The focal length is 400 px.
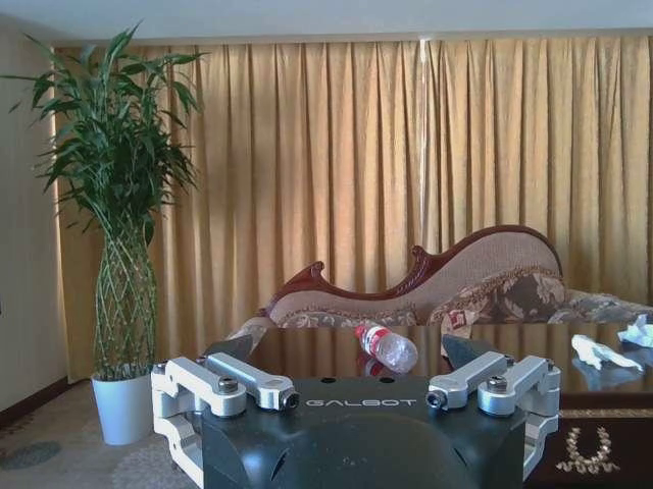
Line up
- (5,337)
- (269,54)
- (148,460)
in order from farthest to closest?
(269,54) → (5,337) → (148,460)

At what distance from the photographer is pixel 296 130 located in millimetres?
2760

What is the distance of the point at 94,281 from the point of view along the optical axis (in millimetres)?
2758

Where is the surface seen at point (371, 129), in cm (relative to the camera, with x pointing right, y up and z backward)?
(29.8, 81.9, -272.9)

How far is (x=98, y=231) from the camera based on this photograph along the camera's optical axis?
2748mm

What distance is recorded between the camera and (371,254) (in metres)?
2.78

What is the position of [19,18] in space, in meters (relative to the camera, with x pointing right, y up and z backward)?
(-1.713, 1.289, -2.222)

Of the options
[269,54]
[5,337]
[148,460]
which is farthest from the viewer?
[269,54]

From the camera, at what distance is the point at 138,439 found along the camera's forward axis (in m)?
2.07

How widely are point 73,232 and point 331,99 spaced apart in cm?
199.2

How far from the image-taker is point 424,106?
2.72m

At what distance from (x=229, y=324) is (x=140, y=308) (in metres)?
0.79

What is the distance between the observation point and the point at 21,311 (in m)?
2.43

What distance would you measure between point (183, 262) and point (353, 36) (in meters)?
1.91

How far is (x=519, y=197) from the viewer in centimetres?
280.9

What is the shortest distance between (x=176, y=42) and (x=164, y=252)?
55.52 inches

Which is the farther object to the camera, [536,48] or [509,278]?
[536,48]

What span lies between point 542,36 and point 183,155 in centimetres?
249.1

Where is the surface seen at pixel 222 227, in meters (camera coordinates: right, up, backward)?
(-0.729, 0.156, -2.787)

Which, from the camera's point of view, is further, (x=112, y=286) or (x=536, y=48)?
(x=536, y=48)

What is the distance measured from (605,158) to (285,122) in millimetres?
2256

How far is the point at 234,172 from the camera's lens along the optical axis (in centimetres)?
276.8
